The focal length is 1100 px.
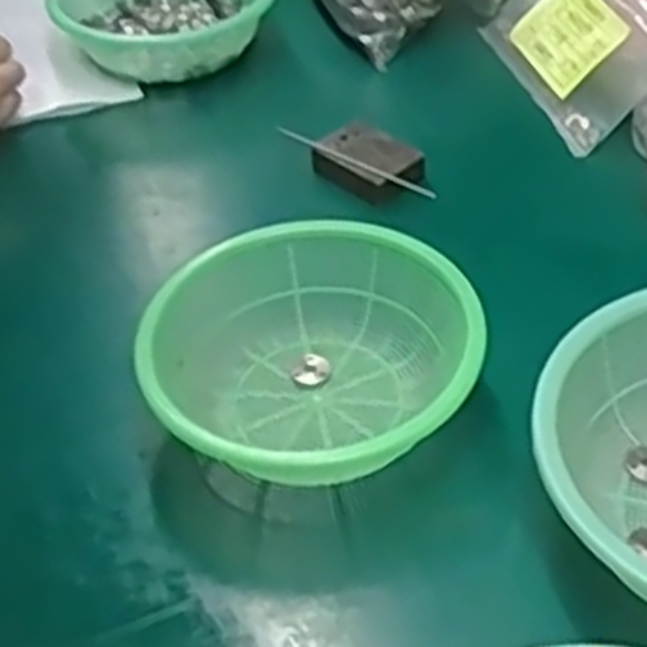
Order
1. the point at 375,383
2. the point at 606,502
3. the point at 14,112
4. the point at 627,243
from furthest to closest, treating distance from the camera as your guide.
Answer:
the point at 14,112, the point at 627,243, the point at 375,383, the point at 606,502

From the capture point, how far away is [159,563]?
0.51 metres

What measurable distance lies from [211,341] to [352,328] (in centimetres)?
8.3

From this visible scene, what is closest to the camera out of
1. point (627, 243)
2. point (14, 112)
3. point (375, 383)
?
point (375, 383)

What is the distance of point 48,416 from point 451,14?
0.43m

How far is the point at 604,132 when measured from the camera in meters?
0.72

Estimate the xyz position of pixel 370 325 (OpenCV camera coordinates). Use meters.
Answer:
(0.026, 0.001, 0.609)

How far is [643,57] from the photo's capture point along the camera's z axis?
713 mm

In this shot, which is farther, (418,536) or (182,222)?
(182,222)

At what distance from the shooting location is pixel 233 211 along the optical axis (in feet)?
2.37

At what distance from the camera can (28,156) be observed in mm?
764

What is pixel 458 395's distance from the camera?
19.90 inches

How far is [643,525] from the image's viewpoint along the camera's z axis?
49.7 cm

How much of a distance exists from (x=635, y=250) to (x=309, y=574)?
28.5 centimetres

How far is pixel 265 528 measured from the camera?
0.54 metres

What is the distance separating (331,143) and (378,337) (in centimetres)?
17.7

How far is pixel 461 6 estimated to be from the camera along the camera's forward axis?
85.3 centimetres

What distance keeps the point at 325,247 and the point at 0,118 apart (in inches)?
10.94

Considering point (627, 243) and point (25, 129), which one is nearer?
point (627, 243)

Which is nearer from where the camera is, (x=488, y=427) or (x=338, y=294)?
(x=488, y=427)

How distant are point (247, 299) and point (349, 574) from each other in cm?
15.6

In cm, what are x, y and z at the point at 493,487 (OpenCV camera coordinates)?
(8.6, 8.3, 55.9)

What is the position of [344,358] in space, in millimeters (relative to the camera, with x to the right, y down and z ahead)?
(12, 19, 592)
